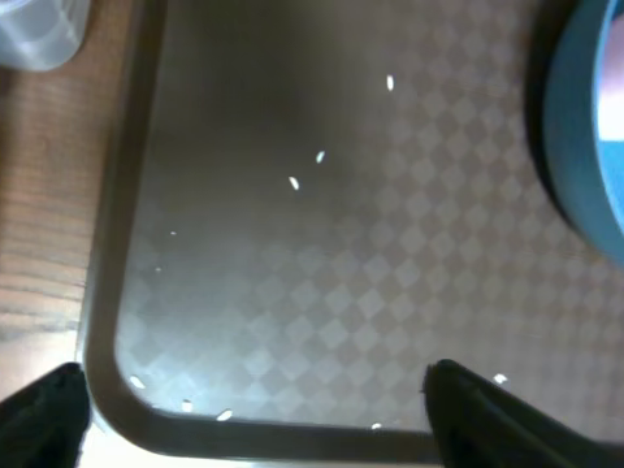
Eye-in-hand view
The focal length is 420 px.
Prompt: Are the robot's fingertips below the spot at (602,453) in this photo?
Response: No.

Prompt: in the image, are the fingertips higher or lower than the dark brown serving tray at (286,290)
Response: In the image, the fingertips appear lower than the dark brown serving tray at (286,290).

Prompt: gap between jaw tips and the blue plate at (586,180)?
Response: Close to 18.3 centimetres.

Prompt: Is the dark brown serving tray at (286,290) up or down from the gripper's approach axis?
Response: It's down in the gripper's frame.

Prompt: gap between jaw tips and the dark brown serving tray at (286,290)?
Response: Close to 10.9 centimetres.

